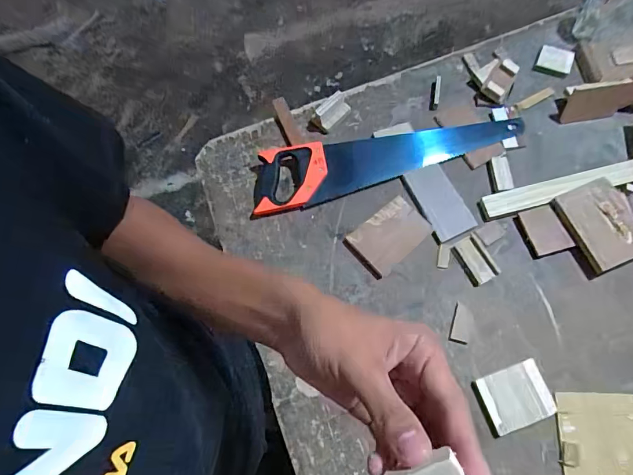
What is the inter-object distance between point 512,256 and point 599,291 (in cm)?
15.4

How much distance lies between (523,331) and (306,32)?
1874 mm

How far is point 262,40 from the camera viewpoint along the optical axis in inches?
82.86

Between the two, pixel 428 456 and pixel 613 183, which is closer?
pixel 428 456

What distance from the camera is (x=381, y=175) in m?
0.731

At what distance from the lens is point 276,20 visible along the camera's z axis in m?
2.077

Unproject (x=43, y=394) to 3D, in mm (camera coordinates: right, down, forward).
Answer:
(-138, 80, 207)

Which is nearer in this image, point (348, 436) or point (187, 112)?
point (348, 436)

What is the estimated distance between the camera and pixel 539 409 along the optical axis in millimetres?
566

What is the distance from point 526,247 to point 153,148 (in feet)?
5.503

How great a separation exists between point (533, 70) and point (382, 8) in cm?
137.8

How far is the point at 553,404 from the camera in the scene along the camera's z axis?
1.857ft

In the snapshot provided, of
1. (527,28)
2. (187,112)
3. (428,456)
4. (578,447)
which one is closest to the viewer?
(428,456)

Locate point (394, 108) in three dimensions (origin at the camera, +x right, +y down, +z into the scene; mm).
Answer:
(163, -267, 795)

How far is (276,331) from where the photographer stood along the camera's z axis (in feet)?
0.902

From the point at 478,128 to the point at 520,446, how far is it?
1.827ft

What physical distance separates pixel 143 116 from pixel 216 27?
0.628m

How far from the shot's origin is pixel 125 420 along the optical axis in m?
0.263

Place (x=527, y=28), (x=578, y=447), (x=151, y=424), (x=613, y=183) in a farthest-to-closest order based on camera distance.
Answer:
1. (x=527, y=28)
2. (x=613, y=183)
3. (x=578, y=447)
4. (x=151, y=424)

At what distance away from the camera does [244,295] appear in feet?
0.929

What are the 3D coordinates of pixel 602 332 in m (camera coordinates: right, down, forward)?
(0.471, 0.157, 0.598)

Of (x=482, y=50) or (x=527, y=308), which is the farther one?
(x=482, y=50)

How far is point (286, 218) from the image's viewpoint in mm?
736
